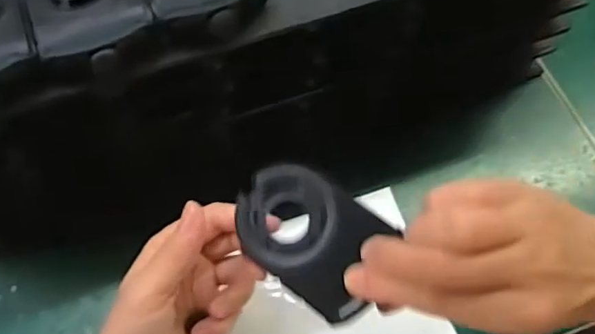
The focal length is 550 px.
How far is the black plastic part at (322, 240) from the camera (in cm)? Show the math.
Endpoints: (236, 207), (367, 303)
True size ~ 8.2 cm
Apparent size = sqrt((367 - 236)**2 + (303 - 207)**2) = 162 px
Depth = focal length * true size / apparent size = 550 * 8.2 / 162 = 27.8 cm
